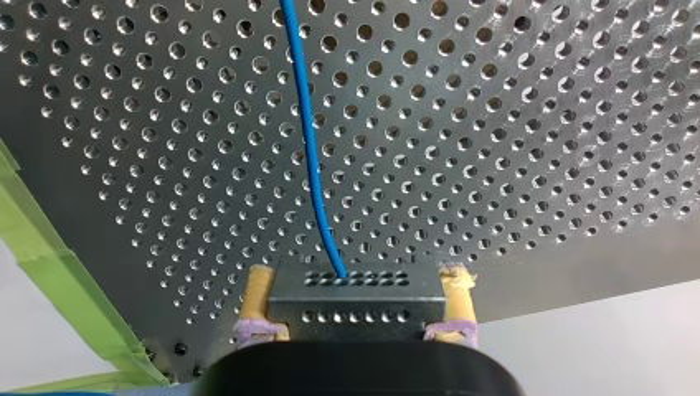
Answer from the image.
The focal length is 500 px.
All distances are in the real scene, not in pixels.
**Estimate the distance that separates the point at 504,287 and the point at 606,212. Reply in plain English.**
Somewhere around 8.8 centimetres.

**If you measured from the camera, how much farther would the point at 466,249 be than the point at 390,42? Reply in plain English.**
by 7.7 centimetres

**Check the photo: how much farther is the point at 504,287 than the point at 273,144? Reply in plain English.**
I'd say 6.7 centimetres.

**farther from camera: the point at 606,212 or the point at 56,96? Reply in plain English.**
It's the point at 606,212.

